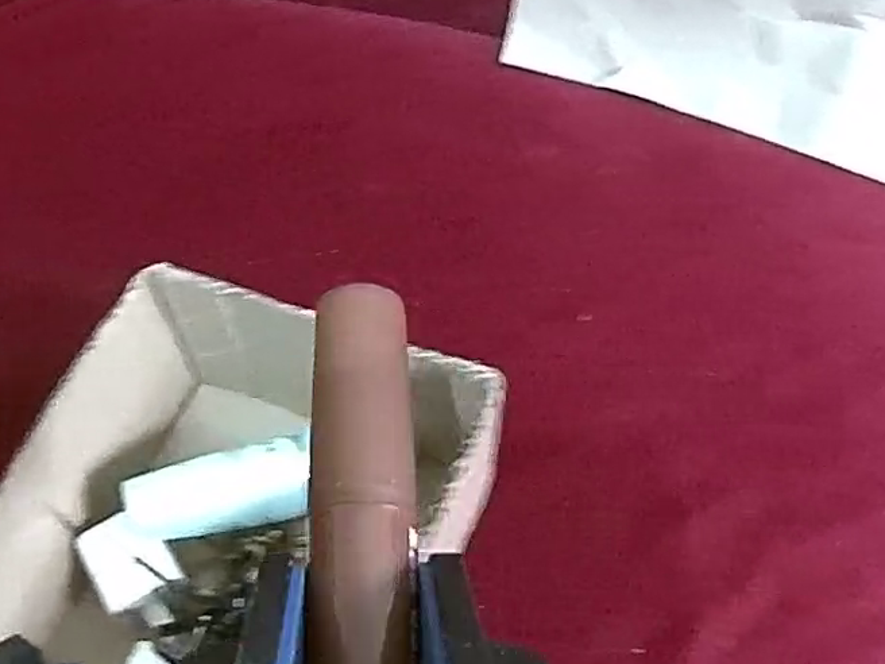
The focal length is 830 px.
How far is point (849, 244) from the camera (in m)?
0.314
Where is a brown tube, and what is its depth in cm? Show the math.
Location: (358, 495)
Opposite edges: (310, 505), (419, 506)
Apparent size = √((419 − 310)² + (506 − 505)²) = 109 px
True size ≈ 1.6 cm
Distance from the camera = focal length × true size / apparent size = 830 × 1.6 / 109 = 12.2 cm
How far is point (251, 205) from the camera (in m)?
0.360
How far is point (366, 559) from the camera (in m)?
0.115
